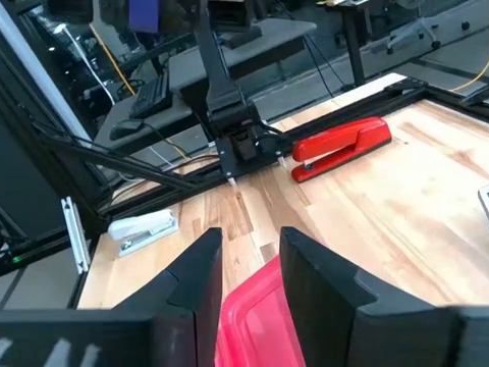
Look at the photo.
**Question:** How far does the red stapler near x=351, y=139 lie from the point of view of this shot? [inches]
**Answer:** About 21.8 in

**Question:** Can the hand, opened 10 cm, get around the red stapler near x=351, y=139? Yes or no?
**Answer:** Yes

